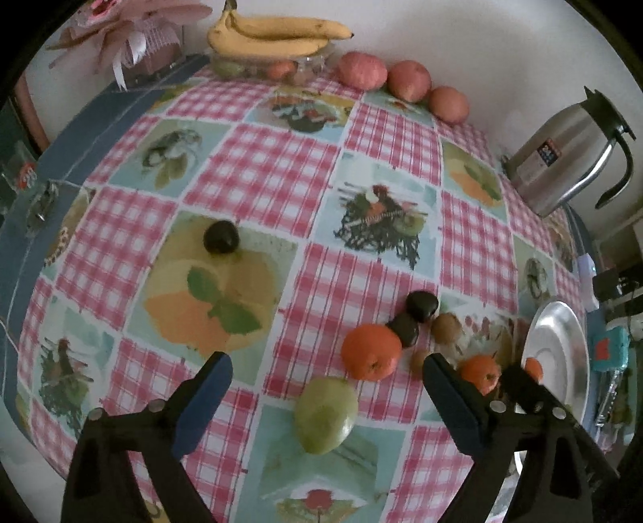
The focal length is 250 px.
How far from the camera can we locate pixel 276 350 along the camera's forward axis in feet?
0.554

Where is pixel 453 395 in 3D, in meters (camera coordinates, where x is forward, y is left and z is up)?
(0.076, -0.047, -0.042)

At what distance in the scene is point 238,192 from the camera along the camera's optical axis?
203 mm

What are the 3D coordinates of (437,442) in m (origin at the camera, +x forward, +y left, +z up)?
(0.165, -0.096, -0.137)

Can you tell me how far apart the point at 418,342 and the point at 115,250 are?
0.925 ft

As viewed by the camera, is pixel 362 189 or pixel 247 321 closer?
pixel 247 321

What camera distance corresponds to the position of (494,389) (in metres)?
0.189

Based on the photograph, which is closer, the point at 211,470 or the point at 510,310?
the point at 211,470

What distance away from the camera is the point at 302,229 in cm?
20.3

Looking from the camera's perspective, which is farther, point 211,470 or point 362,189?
point 362,189

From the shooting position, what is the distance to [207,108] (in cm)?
23.2

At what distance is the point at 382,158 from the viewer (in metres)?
0.249

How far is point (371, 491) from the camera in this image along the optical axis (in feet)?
0.466

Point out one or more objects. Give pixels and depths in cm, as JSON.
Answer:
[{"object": "lone dark fruit", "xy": [221, 237], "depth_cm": 16.7}, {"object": "green fruit", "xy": [325, 414], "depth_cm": 13.0}, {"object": "brown fruit", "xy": [448, 328], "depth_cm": 17.8}]

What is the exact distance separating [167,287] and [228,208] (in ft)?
0.280

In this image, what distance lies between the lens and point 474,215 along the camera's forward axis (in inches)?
9.99

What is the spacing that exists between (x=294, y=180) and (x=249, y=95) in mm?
175

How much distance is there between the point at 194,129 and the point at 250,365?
26.5 cm
